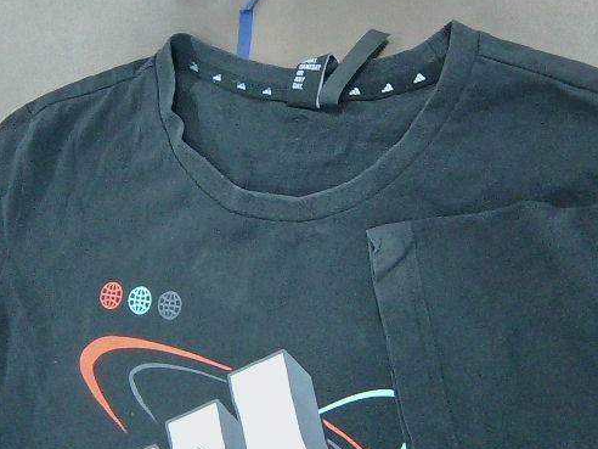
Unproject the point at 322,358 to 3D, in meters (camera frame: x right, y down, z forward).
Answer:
(0.013, 0.075, 0.319)

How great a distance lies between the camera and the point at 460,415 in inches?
11.24

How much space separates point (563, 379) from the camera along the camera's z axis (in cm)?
27.1

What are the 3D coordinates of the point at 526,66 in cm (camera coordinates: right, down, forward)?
(12.2, -8.5, 29.9)

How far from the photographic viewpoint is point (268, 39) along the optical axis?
14.43 inches

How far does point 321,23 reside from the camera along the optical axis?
0.35m

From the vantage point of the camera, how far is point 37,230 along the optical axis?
406mm

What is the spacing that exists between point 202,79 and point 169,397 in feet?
0.68

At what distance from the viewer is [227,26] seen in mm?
379

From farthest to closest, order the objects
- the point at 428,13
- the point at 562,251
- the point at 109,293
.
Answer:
the point at 109,293
the point at 428,13
the point at 562,251

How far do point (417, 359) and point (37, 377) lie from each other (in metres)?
0.26

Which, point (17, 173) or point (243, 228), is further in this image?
point (17, 173)

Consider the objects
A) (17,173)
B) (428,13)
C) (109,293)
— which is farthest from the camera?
(17,173)

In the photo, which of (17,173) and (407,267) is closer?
(407,267)

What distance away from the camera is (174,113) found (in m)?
0.37

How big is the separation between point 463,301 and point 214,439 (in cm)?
16.4

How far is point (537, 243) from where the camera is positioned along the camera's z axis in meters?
0.29

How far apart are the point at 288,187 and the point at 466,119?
0.360 feet

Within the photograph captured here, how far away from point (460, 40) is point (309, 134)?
10.1cm

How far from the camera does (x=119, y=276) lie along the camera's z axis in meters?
0.37

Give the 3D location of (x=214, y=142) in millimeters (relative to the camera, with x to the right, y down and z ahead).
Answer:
(-55, -53, 366)

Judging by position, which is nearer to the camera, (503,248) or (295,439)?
(503,248)

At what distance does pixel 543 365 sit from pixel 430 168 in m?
0.12
